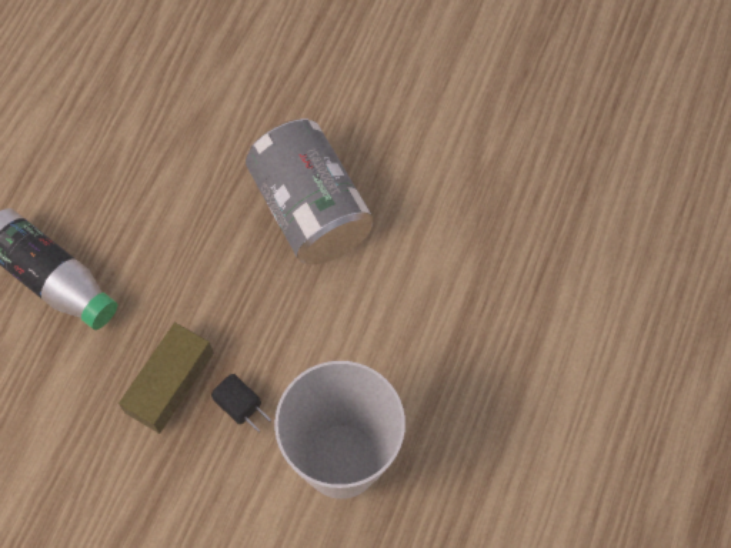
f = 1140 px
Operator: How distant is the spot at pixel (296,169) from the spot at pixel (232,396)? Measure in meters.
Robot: 0.198
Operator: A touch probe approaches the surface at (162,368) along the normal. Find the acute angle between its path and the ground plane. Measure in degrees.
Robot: 90
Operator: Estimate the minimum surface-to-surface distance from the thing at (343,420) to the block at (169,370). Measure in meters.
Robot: 0.107
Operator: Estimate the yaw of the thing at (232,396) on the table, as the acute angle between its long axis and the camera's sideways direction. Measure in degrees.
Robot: 44
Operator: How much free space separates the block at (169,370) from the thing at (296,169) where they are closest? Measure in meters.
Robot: 0.104
